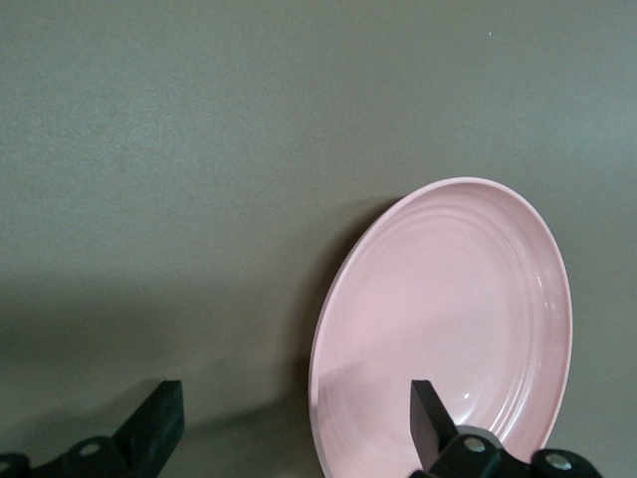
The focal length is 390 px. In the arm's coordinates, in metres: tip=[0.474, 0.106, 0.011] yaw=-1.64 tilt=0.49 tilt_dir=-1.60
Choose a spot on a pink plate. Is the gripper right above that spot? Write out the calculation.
Pink plate: pixel (450, 296)
Where the gripper would land: (279, 372)
Error right in the picture ≈ 0.112 m
Error up in the picture ≈ 0.023 m
Picture right, in the arm's axes = (cos(yaw), sin(yaw)) = (cos(-1.64), sin(-1.64)) = (-0.069, -0.998)
Picture up, in the arm's axes = (-sin(yaw), cos(yaw)) = (0.998, -0.069)
Move = error right · picture right + error up · picture up = 0.112 · (-0.069, -0.998) + 0.023 · (0.998, -0.069) = (0.015, -0.113) m
New position = tip + move = (0.474, 0.106) + (0.015, -0.113) = (0.489, -0.007) m
Length of the move = √(0.015² + (-0.113)²) = 0.114 m
Lined up (within 0.02 m)? 0.114 ≥ 0.02, so no
